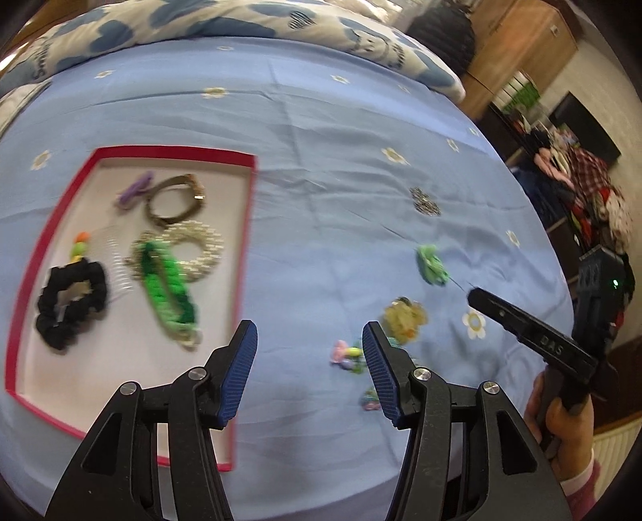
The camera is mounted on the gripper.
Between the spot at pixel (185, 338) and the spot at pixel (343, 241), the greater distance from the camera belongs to the spot at pixel (343, 241).
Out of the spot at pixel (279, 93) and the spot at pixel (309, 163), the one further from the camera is the spot at pixel (279, 93).
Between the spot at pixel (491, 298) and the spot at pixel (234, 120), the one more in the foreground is the spot at pixel (491, 298).
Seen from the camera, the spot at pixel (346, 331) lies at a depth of 0.209 metres.
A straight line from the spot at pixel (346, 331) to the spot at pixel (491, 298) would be 0.131 metres long.
